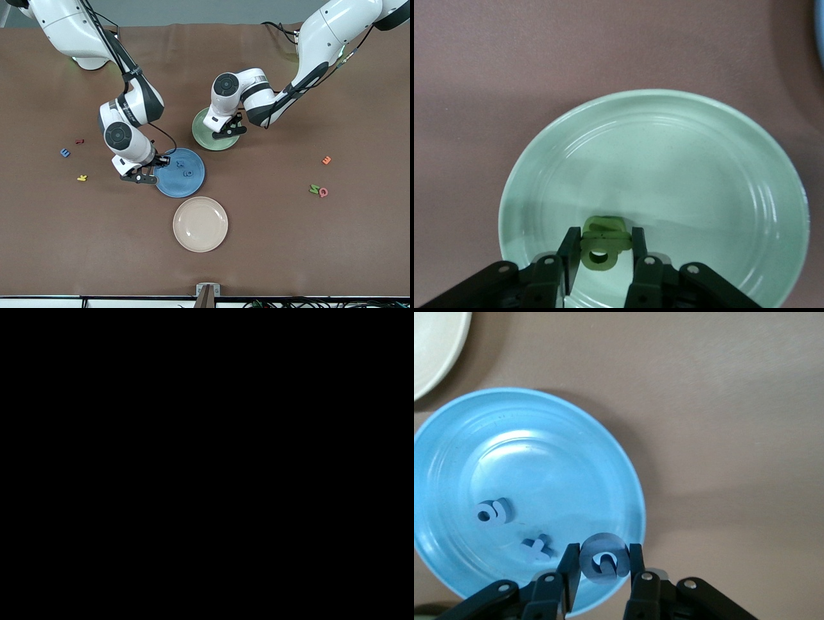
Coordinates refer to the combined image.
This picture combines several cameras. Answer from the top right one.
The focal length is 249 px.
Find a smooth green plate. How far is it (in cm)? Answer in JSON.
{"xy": [702, 167], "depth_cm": 16.8}
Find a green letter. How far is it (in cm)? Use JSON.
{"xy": [600, 238], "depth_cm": 15.4}
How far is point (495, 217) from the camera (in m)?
0.19
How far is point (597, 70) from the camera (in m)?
0.16
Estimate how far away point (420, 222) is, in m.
0.20
